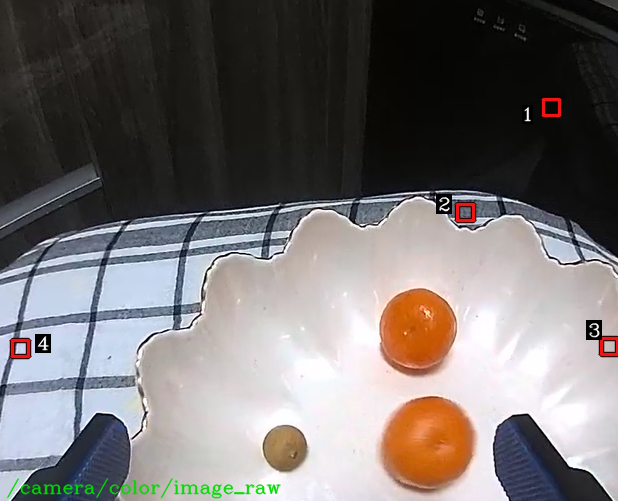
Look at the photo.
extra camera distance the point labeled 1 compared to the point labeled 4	6.8 inches
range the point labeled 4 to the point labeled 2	13.9 inches
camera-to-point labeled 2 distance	14.8 inches
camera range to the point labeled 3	9.1 inches
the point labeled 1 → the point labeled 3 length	12.7 inches
